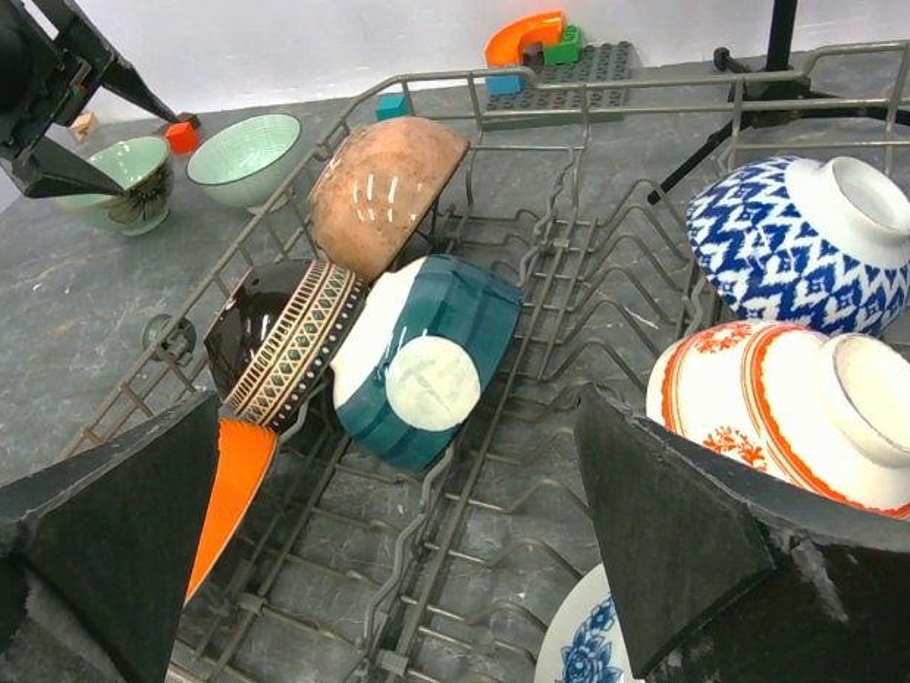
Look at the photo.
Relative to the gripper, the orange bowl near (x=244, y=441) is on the left.
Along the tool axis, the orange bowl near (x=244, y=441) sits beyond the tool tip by 7 cm.
